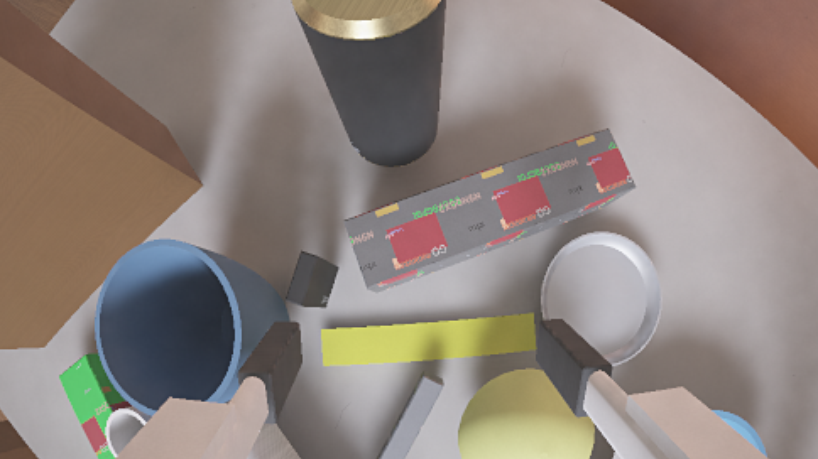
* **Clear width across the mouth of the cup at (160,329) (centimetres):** 6 centimeters
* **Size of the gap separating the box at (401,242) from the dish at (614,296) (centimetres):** 1 centimeter
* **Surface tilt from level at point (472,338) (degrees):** 0°
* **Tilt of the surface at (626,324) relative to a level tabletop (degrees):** 0°
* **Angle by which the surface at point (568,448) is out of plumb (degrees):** 68°
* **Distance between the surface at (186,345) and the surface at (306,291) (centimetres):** 8 centimeters
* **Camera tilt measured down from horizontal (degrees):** 79°
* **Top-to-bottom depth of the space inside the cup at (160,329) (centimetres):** 10 centimeters
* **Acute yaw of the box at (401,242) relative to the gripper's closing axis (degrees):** 20°
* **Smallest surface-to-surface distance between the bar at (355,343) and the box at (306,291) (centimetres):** 1 centimeter
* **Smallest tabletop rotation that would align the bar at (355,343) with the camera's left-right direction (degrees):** 4°
